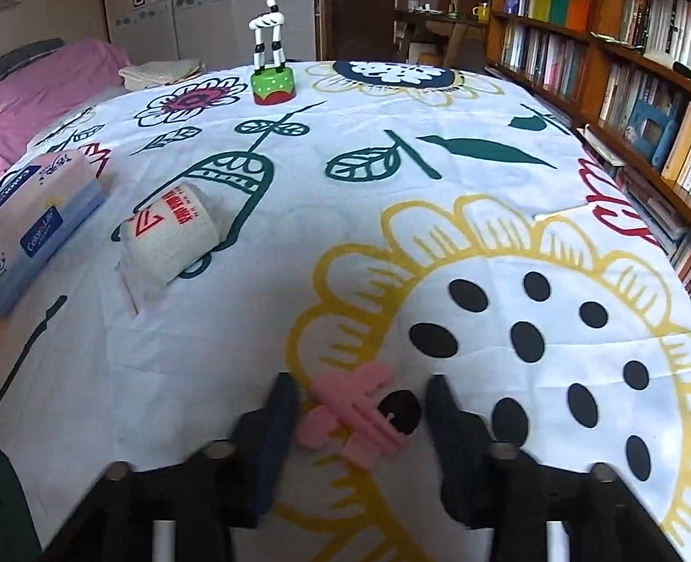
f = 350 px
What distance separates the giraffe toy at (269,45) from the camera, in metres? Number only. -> 0.289
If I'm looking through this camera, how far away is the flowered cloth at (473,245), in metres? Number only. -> 0.176
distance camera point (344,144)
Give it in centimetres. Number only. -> 25.1
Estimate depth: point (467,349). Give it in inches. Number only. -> 5.3
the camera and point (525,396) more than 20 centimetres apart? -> no
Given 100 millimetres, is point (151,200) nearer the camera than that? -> no
